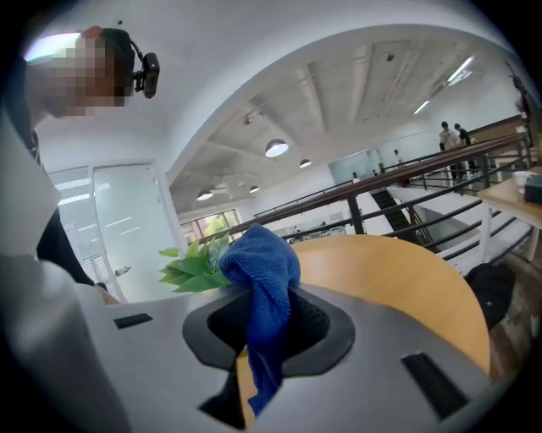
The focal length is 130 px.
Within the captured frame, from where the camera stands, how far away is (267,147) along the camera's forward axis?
2480mm

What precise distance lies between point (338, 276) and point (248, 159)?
571.5cm

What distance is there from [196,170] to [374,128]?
311.02 inches

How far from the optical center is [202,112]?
42.83 inches

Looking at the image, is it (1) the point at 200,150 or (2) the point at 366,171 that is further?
(2) the point at 366,171

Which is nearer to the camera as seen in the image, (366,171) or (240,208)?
(366,171)

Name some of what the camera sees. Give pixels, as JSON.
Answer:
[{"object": "leaves", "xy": [196, 265]}, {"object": "cloth", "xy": [262, 275]}]

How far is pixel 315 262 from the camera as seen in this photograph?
0.53 metres

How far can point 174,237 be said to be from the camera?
1.54m

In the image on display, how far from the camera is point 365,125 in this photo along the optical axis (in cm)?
431.0

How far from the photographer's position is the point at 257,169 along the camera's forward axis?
6433mm

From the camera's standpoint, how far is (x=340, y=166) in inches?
221.53

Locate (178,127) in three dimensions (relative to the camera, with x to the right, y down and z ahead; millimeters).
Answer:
(-1338, -1294, 1353)

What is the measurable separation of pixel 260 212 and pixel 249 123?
18.790 feet

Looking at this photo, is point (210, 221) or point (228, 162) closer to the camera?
point (228, 162)

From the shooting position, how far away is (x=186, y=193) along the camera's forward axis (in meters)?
4.43

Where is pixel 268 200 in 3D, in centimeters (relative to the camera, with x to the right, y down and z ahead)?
(-18.0, -98.3, 744.3)

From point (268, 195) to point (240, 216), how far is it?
79.06 inches
